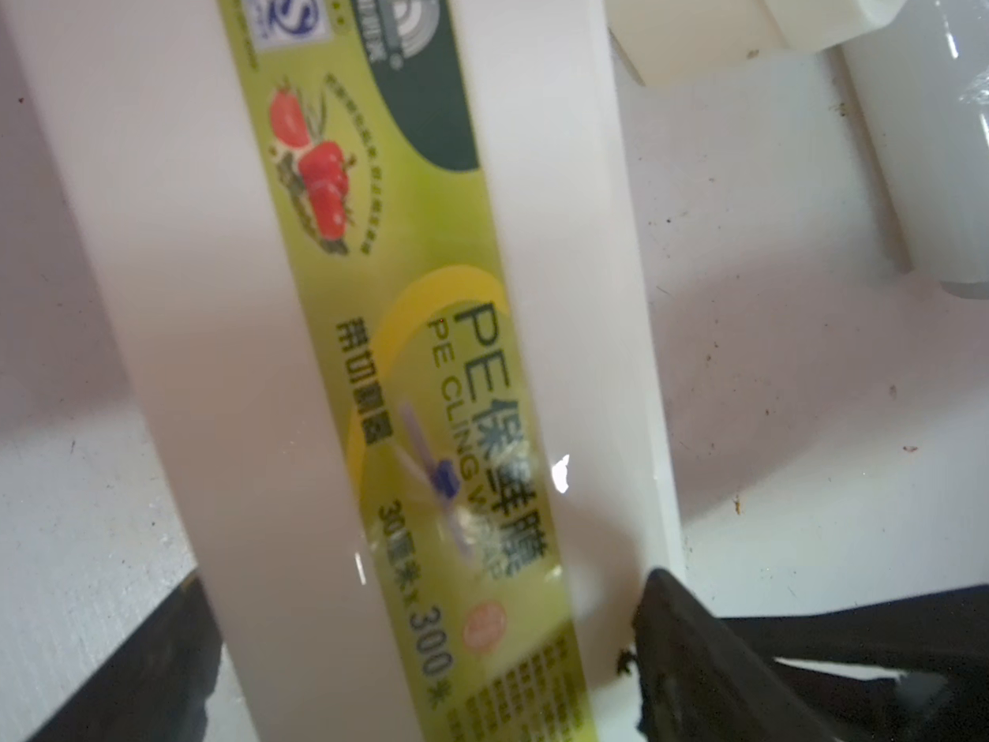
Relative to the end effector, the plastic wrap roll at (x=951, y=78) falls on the right.
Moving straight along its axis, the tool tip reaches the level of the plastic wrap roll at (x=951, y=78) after 15.5 centimetres.
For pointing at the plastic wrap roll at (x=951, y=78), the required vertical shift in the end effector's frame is up.
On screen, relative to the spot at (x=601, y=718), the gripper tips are higher.
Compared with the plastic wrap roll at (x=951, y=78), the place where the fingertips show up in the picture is lower.
